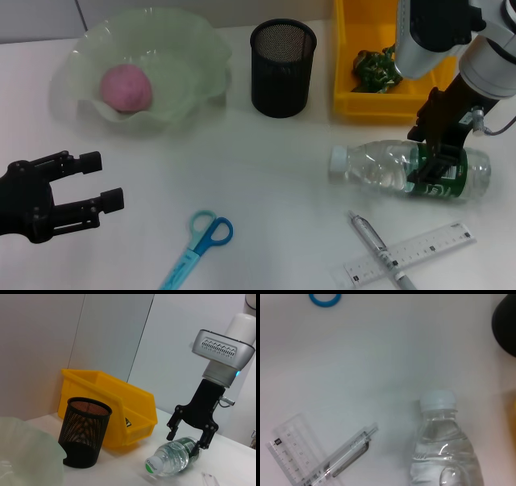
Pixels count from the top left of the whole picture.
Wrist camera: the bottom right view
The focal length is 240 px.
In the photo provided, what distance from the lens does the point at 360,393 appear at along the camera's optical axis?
0.814ft

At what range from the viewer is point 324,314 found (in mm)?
264

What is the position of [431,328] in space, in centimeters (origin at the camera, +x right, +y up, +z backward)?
(4.4, 6.8, -26.8)

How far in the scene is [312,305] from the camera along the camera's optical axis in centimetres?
26.5

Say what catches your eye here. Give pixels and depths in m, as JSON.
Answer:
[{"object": "pen", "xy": [346, 454], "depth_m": 0.232}]

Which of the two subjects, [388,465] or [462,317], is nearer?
[388,465]

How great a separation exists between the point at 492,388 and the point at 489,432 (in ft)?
0.154

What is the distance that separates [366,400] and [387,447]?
52 millimetres

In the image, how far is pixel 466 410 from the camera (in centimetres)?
25.1

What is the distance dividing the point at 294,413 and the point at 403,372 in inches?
4.61

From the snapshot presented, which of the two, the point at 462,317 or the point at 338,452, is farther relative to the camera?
the point at 462,317

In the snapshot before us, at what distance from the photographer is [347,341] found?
0.850 ft

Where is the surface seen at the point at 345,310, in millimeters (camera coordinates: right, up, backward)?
(-49, 88, -266)

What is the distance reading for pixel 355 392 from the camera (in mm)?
248

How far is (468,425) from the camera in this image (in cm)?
24.8

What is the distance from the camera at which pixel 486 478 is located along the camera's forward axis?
0.238 metres

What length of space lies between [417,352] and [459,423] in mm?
87
